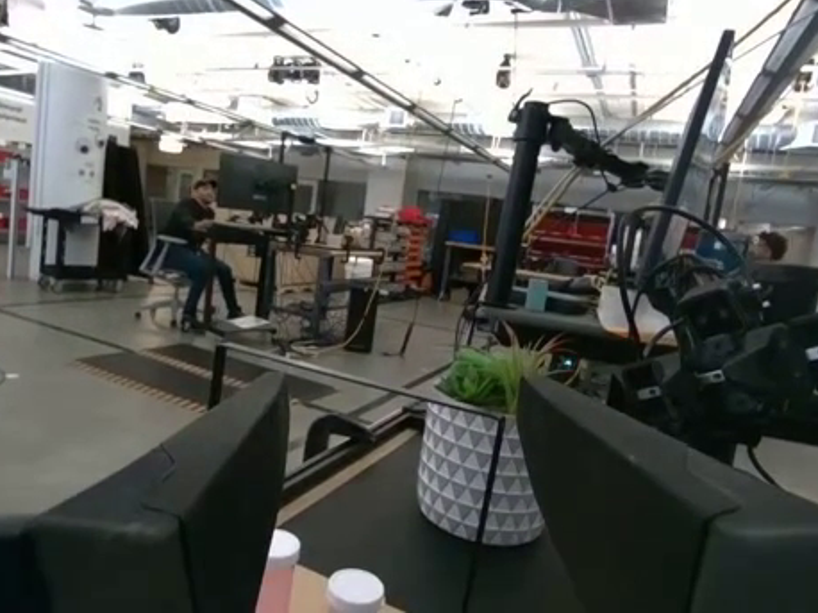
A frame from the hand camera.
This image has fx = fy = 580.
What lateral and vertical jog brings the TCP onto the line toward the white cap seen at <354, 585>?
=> Left: 0.010 m, then down: 0.191 m
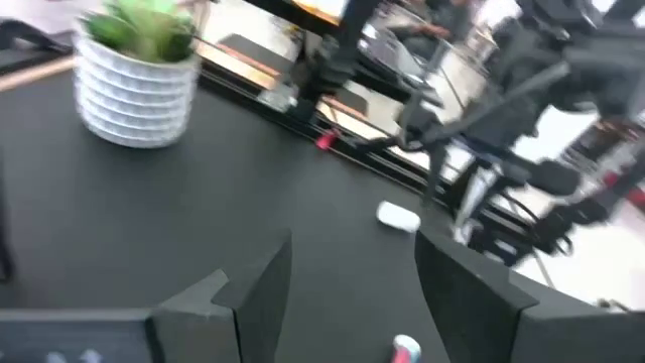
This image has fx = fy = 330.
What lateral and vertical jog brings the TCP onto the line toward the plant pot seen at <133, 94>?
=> Left: 0.233 m, then up: 0.026 m
